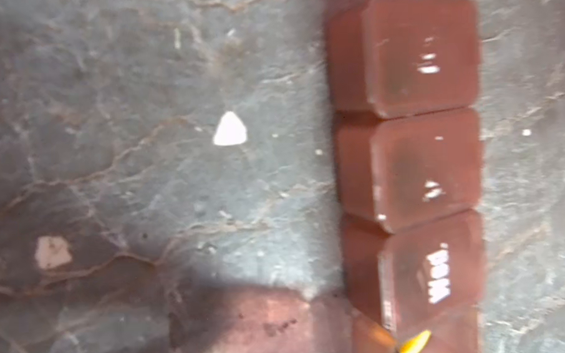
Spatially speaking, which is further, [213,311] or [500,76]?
[500,76]

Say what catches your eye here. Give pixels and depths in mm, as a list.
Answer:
- yellow pill (415,344): 121 mm

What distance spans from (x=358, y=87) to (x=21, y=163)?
0.259 feet

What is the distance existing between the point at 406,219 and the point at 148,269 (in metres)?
0.067

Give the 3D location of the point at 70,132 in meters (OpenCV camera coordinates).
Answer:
(-0.047, -0.009, 0.096)

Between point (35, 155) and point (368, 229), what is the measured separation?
3.24 inches

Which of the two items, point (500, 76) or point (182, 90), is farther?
point (500, 76)

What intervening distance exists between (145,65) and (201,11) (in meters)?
0.019

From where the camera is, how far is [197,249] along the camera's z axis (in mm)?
111

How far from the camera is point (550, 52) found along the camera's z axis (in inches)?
6.63

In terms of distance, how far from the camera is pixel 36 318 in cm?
9.7

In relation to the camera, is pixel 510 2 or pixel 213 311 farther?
pixel 510 2

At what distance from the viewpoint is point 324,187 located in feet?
0.414

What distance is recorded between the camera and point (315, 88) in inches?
4.79

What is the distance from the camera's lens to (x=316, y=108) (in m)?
0.122

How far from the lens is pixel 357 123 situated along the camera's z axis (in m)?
0.113

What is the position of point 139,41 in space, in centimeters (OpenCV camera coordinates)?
(-3.3, -2.9, 10.0)

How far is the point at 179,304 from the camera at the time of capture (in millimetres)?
111
